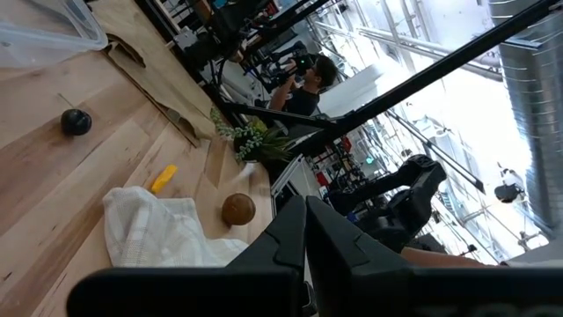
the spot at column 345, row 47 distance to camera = 4.4 metres
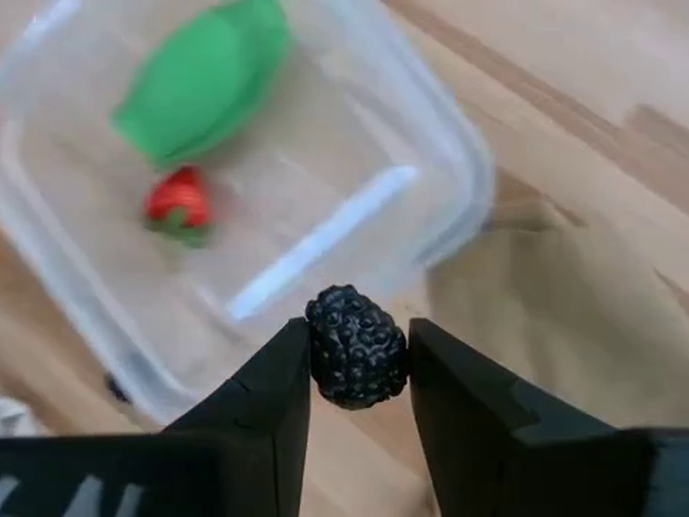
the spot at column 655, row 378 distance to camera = 0.2 metres
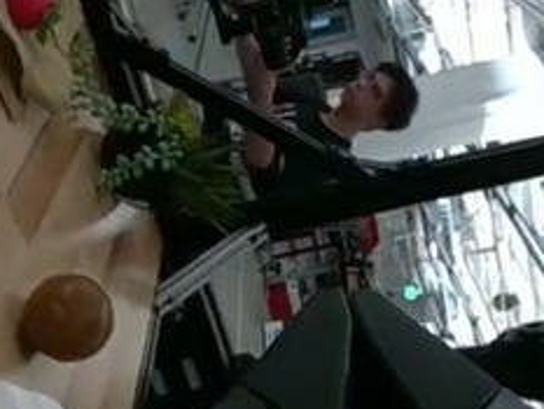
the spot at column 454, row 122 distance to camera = 4.1 metres
